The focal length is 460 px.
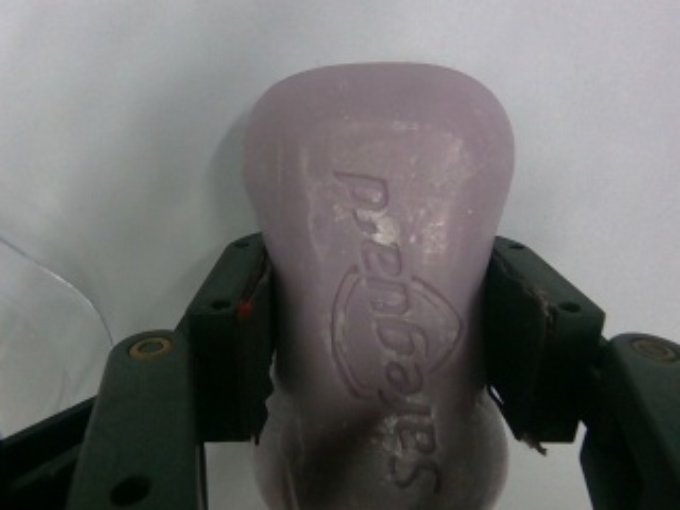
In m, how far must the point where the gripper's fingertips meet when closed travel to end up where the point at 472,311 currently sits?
0.038

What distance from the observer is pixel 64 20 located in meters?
0.104

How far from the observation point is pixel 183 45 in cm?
10.5

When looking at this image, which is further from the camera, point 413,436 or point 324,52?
point 324,52

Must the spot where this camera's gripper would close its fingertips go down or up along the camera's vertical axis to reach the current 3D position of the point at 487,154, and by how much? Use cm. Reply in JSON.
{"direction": "up", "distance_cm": 2.3}

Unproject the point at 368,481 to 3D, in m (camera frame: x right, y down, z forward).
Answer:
(0.005, 0.037, 0.074)

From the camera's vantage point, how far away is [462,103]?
7.2 cm

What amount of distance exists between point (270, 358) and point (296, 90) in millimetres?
46

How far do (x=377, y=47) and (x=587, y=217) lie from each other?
6.5cm

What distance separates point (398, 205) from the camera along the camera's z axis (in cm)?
7.0

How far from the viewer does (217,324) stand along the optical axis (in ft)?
0.223

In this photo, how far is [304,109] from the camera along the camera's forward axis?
73 millimetres

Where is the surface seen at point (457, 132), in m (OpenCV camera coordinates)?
(0.018, -0.019, 0.070)

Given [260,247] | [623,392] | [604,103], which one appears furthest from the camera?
[604,103]

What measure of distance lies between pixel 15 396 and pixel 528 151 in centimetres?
13.9

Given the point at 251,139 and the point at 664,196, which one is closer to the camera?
the point at 251,139

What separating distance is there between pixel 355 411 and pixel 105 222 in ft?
0.249

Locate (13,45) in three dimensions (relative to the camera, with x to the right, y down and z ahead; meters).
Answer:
(-0.075, -0.048, 0.104)

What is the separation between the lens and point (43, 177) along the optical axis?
0.353 ft

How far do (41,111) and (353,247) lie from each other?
8.6 cm

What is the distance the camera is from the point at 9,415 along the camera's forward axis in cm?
11.4

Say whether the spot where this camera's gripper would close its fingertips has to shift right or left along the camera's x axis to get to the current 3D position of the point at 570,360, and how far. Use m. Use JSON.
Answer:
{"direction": "right", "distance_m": 0.027}

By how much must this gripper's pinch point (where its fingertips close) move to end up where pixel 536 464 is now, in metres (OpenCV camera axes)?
(0.043, 0.047, 0.006)

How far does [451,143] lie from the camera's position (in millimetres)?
70

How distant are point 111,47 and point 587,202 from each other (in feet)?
0.387

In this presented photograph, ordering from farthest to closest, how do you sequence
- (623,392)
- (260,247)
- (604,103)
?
(604,103) > (260,247) > (623,392)

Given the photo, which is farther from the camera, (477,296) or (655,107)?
(655,107)
